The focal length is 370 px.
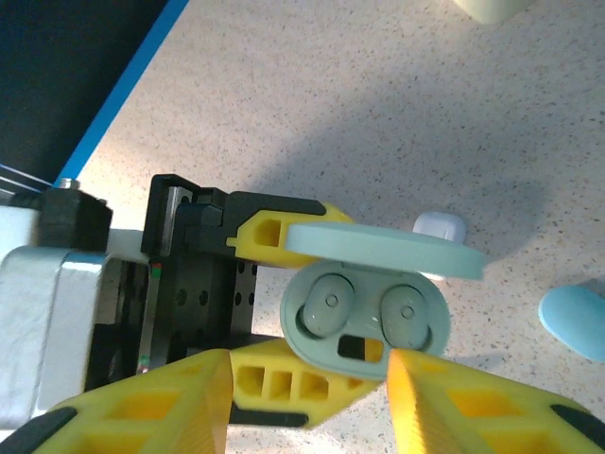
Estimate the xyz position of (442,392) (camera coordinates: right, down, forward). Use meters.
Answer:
(0.026, 0.030, 0.068)

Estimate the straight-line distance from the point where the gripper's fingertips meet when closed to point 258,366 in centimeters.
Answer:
5.1

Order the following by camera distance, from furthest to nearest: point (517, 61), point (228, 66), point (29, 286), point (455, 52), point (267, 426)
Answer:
1. point (228, 66)
2. point (455, 52)
3. point (517, 61)
4. point (267, 426)
5. point (29, 286)

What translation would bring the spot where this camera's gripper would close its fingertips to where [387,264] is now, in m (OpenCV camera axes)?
(0.020, -0.026, 0.001)

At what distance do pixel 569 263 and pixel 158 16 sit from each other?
71.2 centimetres

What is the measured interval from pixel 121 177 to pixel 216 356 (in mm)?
539

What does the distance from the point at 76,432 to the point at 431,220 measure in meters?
0.310

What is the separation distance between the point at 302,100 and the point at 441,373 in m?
0.419

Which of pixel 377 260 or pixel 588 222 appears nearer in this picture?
pixel 377 260

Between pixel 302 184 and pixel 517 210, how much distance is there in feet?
0.697

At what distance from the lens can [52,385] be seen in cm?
8.3

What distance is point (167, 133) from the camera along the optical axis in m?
0.533

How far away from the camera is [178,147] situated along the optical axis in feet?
1.693

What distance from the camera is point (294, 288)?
0.132 m

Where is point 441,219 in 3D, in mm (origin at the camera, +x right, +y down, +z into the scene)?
(120, -10, 322)

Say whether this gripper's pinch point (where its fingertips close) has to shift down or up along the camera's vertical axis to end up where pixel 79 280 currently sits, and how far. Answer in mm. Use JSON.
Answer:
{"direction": "up", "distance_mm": 23}

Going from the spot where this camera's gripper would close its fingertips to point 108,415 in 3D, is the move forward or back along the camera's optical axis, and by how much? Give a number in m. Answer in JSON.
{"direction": "back", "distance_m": 0.029}

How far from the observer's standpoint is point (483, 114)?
0.354m

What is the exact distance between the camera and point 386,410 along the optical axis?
0.317m

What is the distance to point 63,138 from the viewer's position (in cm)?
61.8

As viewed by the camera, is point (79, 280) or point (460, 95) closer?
point (79, 280)

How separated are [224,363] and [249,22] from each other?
0.558 metres

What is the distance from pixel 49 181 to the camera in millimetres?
631

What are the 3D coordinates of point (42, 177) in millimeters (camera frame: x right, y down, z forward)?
(-443, -90, 619)

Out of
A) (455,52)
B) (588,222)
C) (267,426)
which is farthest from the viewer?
(455,52)

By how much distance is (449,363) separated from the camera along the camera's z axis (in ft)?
0.264

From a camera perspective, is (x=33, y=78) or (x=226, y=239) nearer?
(x=226, y=239)
